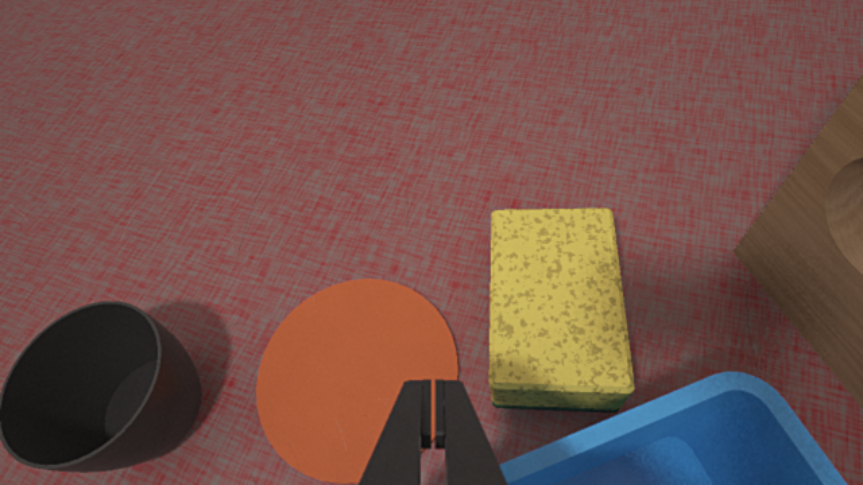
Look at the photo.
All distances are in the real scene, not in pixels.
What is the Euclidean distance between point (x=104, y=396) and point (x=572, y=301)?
23.5 cm
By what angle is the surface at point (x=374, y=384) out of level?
0°
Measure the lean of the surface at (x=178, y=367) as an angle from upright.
5°
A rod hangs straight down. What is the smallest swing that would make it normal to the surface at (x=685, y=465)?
0°
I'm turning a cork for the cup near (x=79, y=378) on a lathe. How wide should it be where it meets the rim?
6.7 cm
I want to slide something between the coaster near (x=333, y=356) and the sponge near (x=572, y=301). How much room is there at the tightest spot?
1.6 cm
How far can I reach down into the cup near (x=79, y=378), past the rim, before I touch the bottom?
5.0 cm
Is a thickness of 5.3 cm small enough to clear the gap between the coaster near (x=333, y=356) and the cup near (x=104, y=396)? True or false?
False
